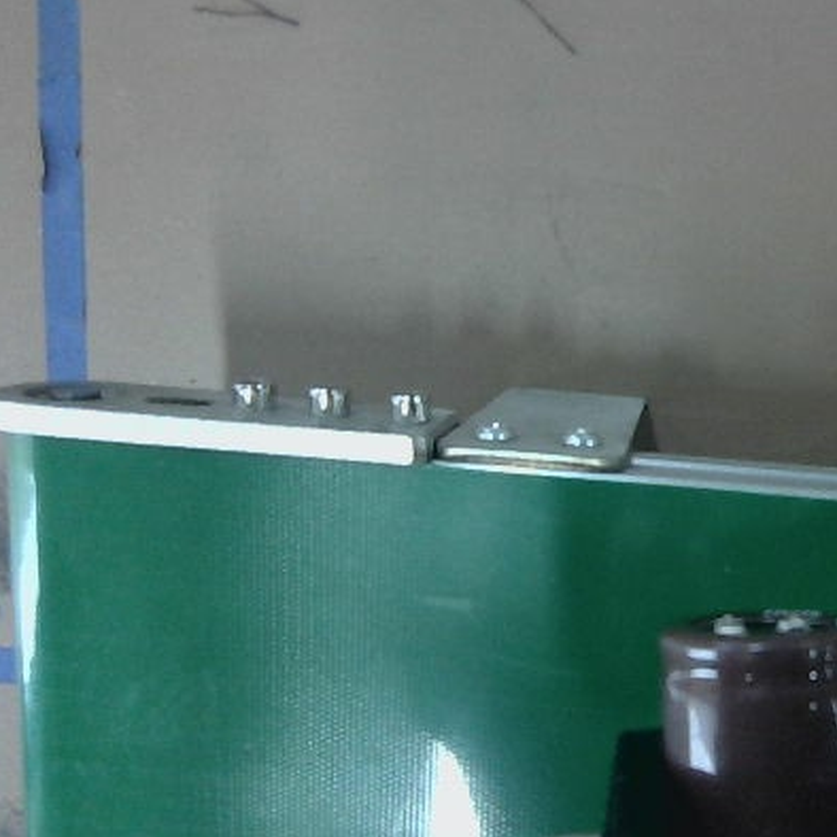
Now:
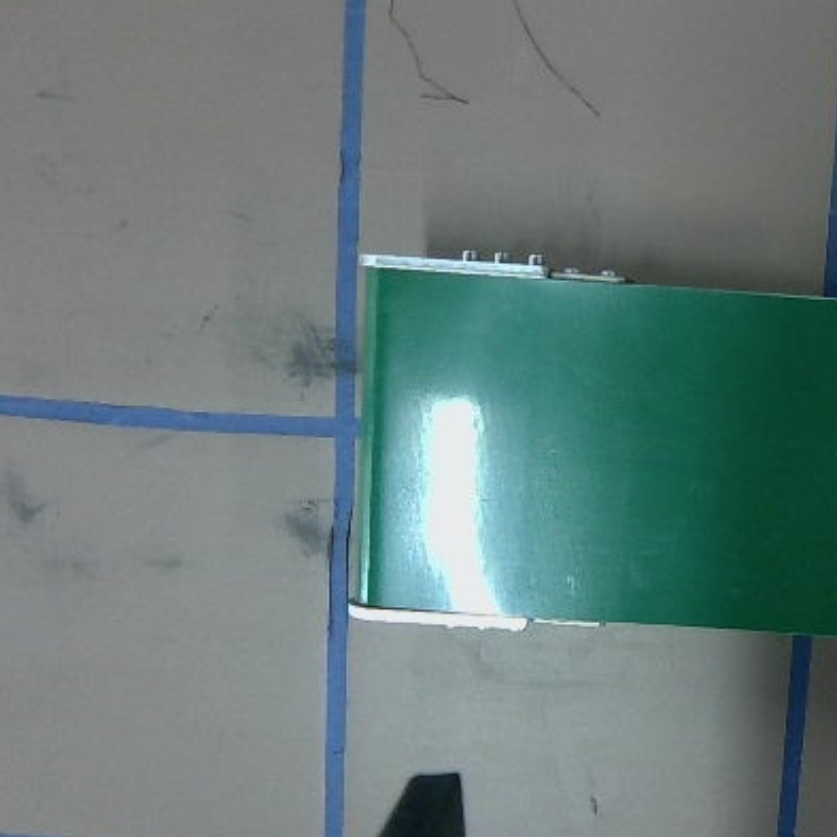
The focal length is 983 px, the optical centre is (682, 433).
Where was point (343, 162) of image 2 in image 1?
[46, 149]
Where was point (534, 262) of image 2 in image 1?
[405, 418]
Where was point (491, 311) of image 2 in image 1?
[298, 533]
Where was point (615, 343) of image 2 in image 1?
[594, 609]
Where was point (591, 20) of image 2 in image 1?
out of view
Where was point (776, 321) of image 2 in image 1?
out of view
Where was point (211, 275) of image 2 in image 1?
out of view
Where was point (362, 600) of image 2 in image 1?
out of view
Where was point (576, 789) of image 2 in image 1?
out of view
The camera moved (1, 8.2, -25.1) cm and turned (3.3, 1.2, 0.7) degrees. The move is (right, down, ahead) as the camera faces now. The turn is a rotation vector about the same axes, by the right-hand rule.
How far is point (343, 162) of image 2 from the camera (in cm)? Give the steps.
In image 1: (46, 149)
Lens distortion: small
Corrected for the turn = (46, 149) rotated by (-3.3, -1.2, -0.7) degrees = (23, 214)
Disparity in x = 23 - 343 = -320 px
Pixels from centre = 23 - 682 = -659 px
Depth = (focal length * move right - pixels from centre * move ahead) / disparity = (983 * 1 - (-659) * (-25.1)) / (-320) = (983 - 16540.9) / (-320) = -15557.9 / (-320) = 48.6 cm
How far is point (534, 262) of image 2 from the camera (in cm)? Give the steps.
In image 1: (405, 418)
Lens distortion: small
Corrected for the turn = (405, 418) rotated by (-3.3, -1.2, -0.7) degrees = (383, 478)
Disparity in y = 478 - 262 = 216 px
Pixels from centre = 478 - 433 = 45 px
Depth = (focal length * move down - pixels from centre * move ahead) / disparity = (983 * 8.2 - 45 * (-25.1)) / 216 = (8060.6 - (-1129.5)) / 216 = 9190.1 / 216 = 42.5 cm
